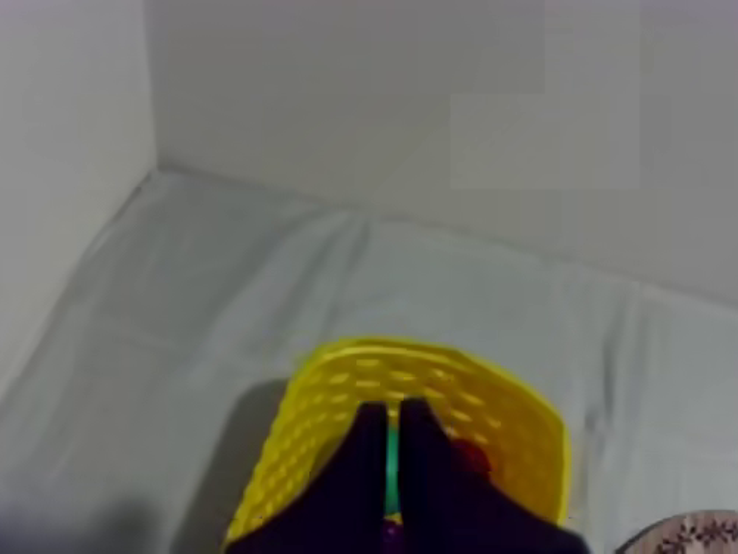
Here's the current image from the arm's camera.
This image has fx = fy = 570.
So how far is point [152, 69] from point [49, 65]? In centimetres, please. Answer: 18.3
is point [152, 69] closer than 37 centimeters to the camera
(Y/N) Answer: N
Please tell me the depth of point [24, 165] as seen from the camera. In centimetres, please. Answer: 41.2
How much is the distance from point [665, 226] to point [24, 165]? In centimetres, please. Answer: 63.4
